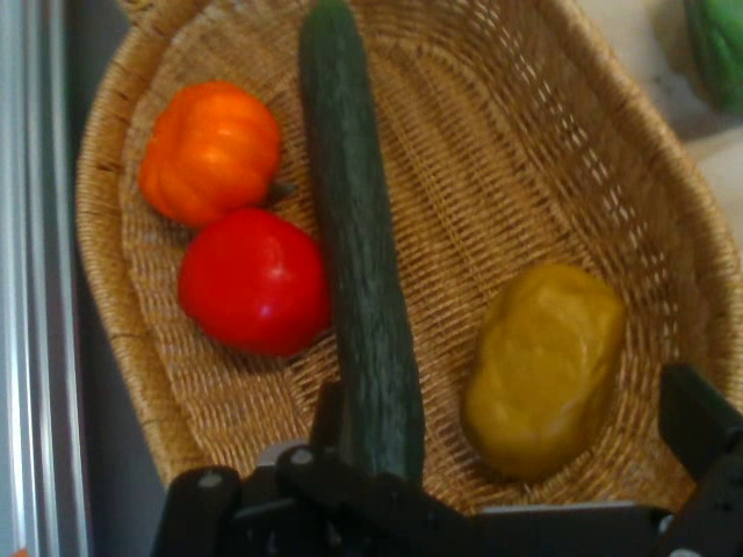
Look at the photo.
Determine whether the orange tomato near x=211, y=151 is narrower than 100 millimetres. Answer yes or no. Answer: yes
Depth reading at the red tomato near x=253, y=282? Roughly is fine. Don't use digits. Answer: three hundred twenty-eight millimetres
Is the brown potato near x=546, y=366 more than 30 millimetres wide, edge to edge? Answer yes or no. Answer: yes
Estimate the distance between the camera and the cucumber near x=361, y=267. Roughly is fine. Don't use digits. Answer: three hundred twenty-six millimetres
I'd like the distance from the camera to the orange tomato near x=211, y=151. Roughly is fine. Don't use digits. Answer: three hundred forty-seven millimetres
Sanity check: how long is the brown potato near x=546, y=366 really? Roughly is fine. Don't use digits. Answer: ninety-five millimetres
